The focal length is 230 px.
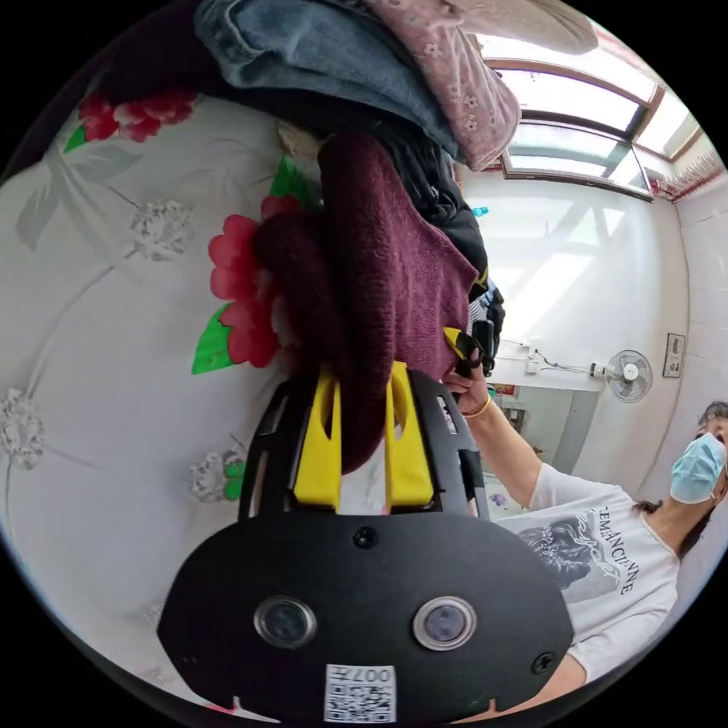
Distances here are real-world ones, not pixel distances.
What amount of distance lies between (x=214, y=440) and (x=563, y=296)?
379.3cm

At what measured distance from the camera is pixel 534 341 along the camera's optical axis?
2781mm

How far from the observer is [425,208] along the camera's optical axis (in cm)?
48.6

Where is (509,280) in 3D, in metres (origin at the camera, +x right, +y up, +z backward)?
(2.088, 1.205, -2.746)

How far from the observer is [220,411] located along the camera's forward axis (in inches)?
5.90

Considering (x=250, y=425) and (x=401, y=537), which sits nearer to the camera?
(x=401, y=537)

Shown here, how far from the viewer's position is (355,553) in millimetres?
44

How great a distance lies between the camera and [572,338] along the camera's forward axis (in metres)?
2.42

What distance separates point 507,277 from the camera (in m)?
2.74

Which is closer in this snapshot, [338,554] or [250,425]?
[338,554]

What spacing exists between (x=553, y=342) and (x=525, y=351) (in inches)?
18.33

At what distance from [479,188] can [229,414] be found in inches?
153.38

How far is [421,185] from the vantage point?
406mm

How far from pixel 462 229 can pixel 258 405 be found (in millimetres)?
693

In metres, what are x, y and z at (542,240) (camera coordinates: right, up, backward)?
(2.462, 1.721, -2.275)

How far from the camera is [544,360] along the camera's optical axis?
9.046ft

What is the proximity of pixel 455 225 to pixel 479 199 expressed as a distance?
3.15 metres

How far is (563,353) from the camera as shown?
255.9cm

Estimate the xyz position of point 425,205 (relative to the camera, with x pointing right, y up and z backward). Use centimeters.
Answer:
(15.0, 39.6, -47.6)

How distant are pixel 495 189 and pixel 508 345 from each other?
92.07 inches
